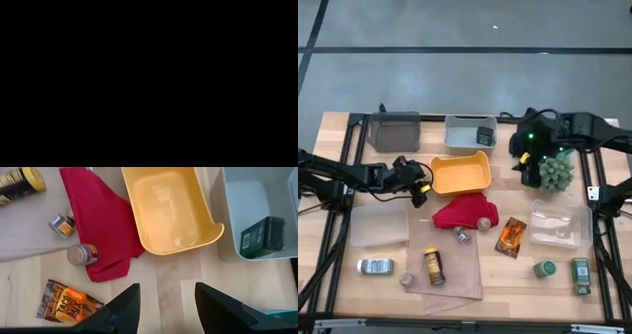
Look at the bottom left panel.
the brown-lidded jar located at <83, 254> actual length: 5.5 cm
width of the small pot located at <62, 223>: 4.5 cm
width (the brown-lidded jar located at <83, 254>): 3.7 cm
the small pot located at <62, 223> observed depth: 32.5 cm
